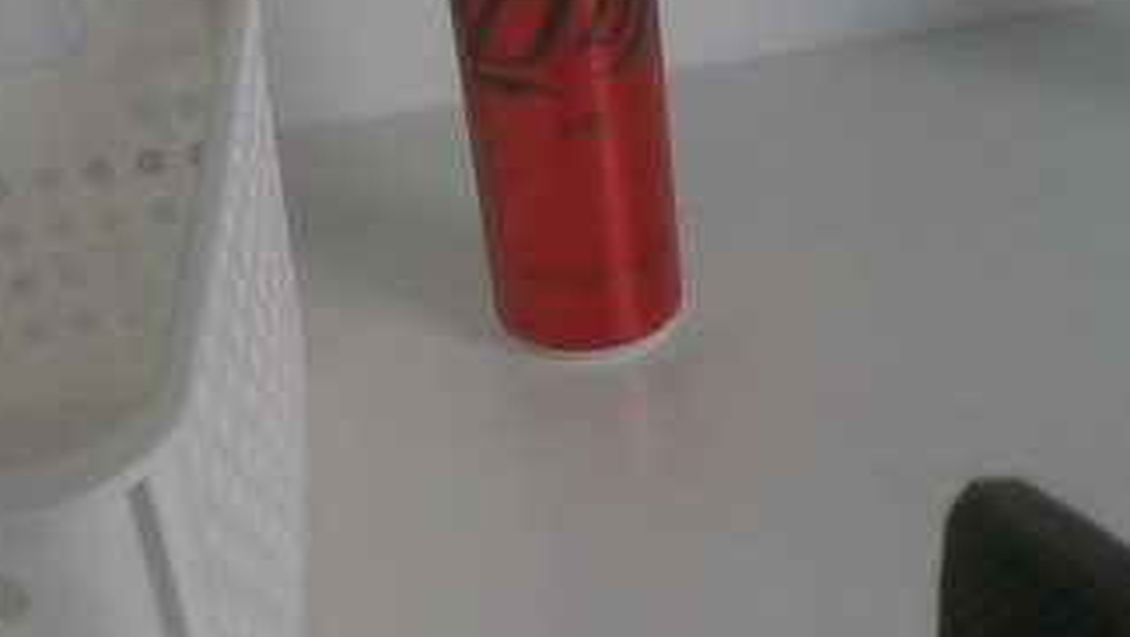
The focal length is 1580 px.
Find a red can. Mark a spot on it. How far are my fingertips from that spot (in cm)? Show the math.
Where the fingertips would meet: pixel (490, 598), depth ≈ 11.9 cm
Red can: pixel (554, 82), depth ≈ 40.8 cm
Ahead = object depth - fingertip depth = 40.8 - 11.9 = 28.9 cm
Right of the fingertips ≈ 2.6 cm
Down from the fingertips ≈ -6.4 cm
Straight-line distance = sqrt(ahead^2 + right^2 + down^2) = sqrt(28.9^2 + 2.6^2 + (-6.4)^2) = 29.7 cm
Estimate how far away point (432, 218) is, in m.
0.557
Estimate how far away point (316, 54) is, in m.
0.640
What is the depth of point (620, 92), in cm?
41.5
